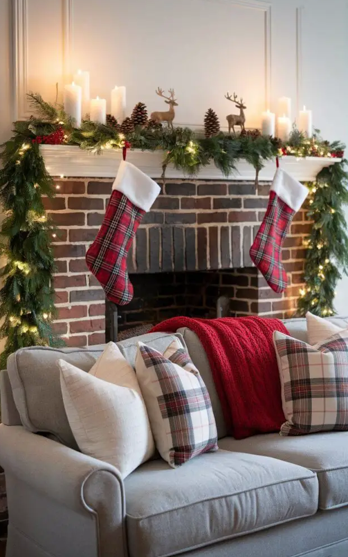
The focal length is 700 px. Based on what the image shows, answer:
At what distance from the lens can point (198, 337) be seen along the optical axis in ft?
9.47

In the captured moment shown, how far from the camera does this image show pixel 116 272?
336 cm

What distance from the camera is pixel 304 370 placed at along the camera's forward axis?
279cm

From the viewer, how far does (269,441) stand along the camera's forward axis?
8.77ft

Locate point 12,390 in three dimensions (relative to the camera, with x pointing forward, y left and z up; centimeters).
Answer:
(245, 56, -39)

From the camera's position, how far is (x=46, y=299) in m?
3.31

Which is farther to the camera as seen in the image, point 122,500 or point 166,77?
point 166,77

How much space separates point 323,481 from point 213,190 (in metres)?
1.95

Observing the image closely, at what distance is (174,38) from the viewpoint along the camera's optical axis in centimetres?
385

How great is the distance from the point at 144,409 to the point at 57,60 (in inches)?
75.9

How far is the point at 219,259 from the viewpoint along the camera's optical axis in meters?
4.00

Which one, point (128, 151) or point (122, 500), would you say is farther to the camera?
point (128, 151)

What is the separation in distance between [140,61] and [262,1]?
0.95 m

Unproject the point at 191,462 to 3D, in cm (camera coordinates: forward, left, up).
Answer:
(239, -6, -62)

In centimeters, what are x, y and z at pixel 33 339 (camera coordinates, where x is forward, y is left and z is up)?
(328, 65, -28)

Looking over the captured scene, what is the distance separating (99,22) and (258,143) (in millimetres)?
1038

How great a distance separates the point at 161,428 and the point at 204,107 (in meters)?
2.15

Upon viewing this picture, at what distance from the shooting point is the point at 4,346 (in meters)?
3.34

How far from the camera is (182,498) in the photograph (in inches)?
81.5

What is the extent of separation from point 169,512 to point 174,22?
2.75 metres

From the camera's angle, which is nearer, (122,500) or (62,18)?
(122,500)

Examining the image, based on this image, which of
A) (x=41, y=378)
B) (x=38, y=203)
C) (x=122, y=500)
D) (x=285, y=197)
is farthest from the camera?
(x=285, y=197)

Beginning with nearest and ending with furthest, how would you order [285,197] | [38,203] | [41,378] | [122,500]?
[122,500] → [41,378] → [38,203] → [285,197]
